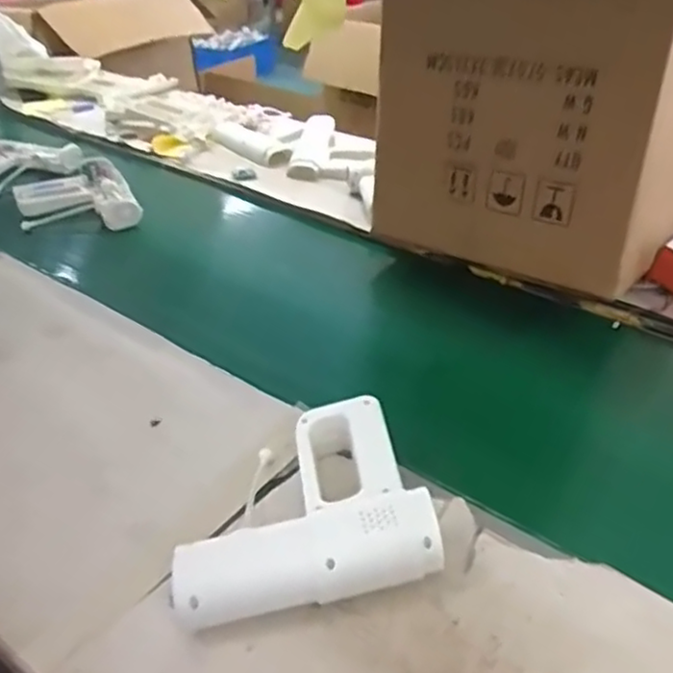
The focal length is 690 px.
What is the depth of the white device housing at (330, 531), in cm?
60.1
